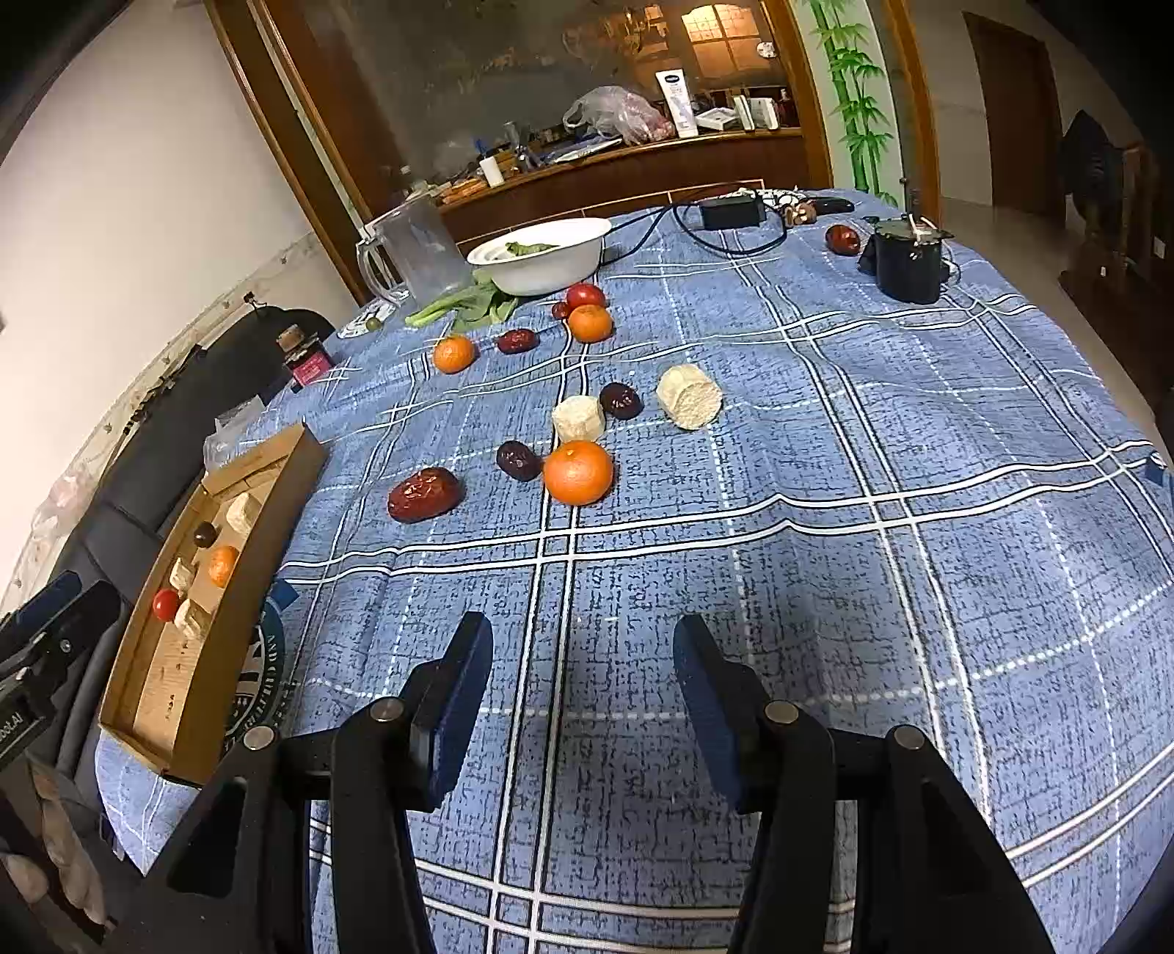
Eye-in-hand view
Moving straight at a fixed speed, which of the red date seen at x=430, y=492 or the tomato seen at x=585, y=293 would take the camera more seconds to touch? the tomato
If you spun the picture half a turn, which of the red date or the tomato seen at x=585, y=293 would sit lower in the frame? the tomato
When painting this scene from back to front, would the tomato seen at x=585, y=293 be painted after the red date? no
